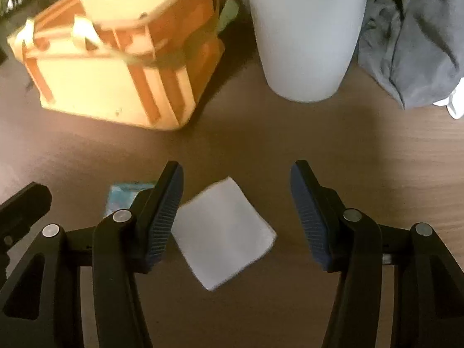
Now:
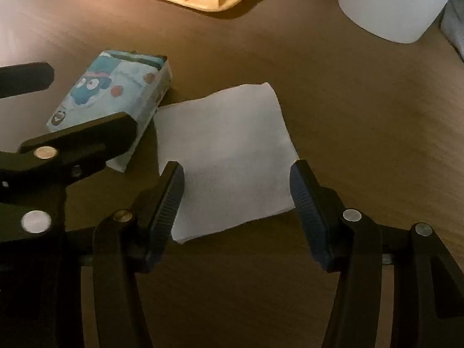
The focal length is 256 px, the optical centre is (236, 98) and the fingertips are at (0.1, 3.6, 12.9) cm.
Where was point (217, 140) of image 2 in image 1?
[209, 227]
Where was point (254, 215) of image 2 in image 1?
[243, 263]
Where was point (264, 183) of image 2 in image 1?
[247, 242]
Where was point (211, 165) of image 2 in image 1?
[209, 244]
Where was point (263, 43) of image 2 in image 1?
[219, 143]
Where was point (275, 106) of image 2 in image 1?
[241, 195]
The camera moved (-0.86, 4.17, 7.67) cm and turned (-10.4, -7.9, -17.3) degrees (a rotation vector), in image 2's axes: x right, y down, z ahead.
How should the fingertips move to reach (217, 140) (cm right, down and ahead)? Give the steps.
In image 1: (209, 227)
Lens distortion: too large to triangulate
Estimated depth: about 13.7 cm
Right of the camera = (x - centre x) * depth / focal length = (217 - 236) * 13.7 / 256 = -1.0 cm
Down from the camera = (y - centre y) * depth / focal length = (140 - 98) * 13.7 / 256 = 2.2 cm
Offset = (right, down, depth) - fingertips = (-1.0, 2.2, 13.7) - (0.1, 3.6, 12.9) = (-1.1, -1.4, 0.8) cm
Would closing now pinch that exact spot? maybe
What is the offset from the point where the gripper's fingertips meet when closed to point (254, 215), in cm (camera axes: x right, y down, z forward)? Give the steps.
In image 1: (243, 263)
Lens distortion: too large to triangulate
Estimated depth: about 11.1 cm
Right of the camera: about 0.9 cm
Down from the camera: about 5.5 cm
Offset = (right, down, depth) - fingertips = (0.9, 5.5, 11.1) - (0.1, 3.6, 12.9) = (0.8, 1.9, -1.8) cm
Would closing now pinch that exact spot? maybe
